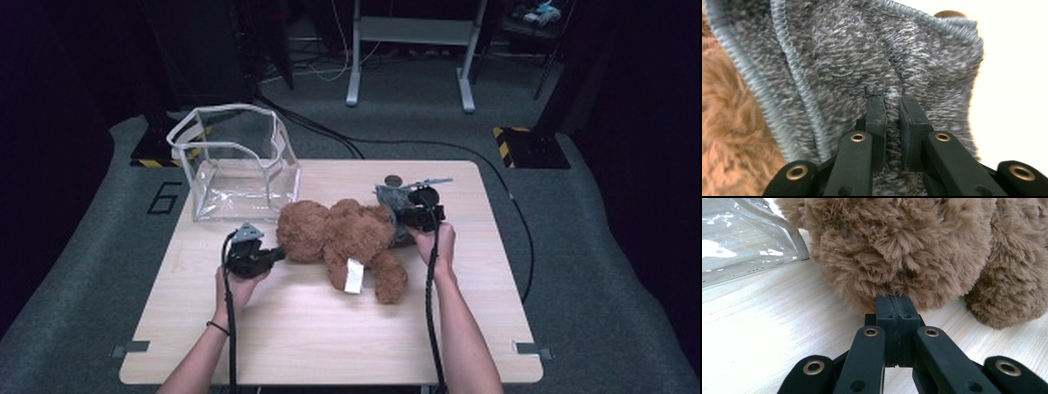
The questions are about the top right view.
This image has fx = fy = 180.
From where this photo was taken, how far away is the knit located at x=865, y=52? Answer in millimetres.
Approximately 132 mm.
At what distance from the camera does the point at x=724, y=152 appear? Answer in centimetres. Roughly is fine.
Approximately 11 cm.
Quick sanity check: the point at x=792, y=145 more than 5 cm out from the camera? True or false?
True.
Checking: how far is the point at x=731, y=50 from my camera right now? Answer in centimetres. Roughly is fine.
Approximately 11 cm.
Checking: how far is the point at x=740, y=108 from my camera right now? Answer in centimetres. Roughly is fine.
Approximately 12 cm.
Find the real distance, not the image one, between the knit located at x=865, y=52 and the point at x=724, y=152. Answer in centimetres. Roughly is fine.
Approximately 11 cm.
